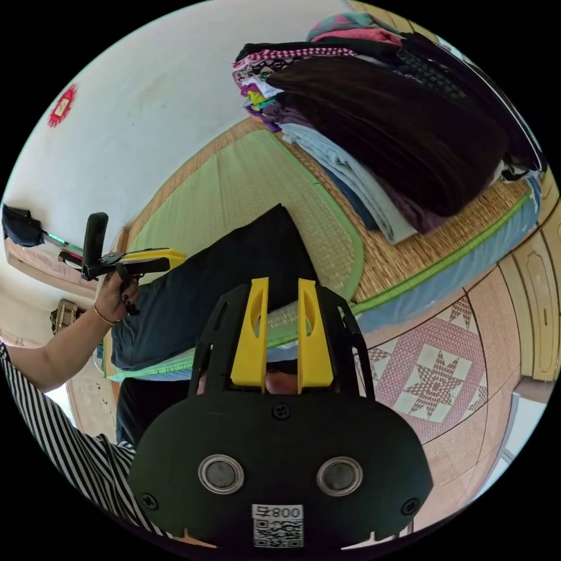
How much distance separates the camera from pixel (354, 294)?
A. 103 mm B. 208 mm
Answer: B
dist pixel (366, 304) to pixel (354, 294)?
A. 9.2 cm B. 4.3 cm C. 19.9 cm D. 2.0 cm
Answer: D
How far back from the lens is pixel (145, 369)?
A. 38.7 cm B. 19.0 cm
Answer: A
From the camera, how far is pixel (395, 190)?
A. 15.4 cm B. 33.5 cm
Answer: A
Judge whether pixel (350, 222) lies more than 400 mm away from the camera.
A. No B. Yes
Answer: A
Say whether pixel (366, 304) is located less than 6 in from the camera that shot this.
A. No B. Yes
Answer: A
